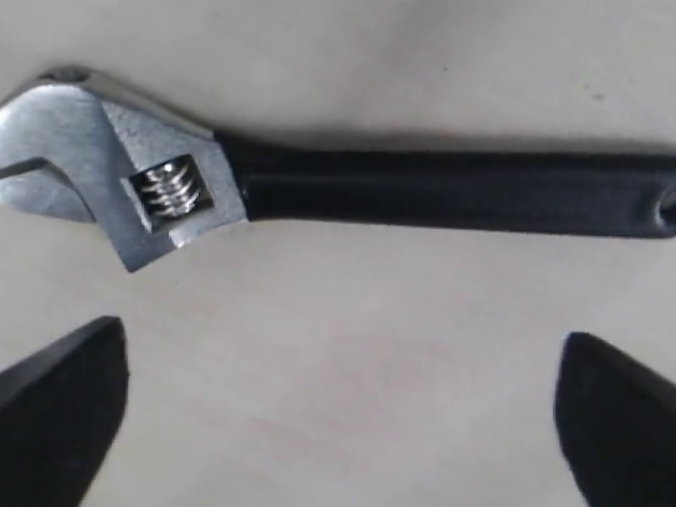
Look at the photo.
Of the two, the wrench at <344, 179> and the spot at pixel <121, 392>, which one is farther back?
The wrench at <344, 179>
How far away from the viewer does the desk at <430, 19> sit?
13.8 centimeters
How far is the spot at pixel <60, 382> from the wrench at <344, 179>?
8.0 centimeters
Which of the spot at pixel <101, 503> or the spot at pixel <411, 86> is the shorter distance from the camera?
The spot at pixel <411, 86>
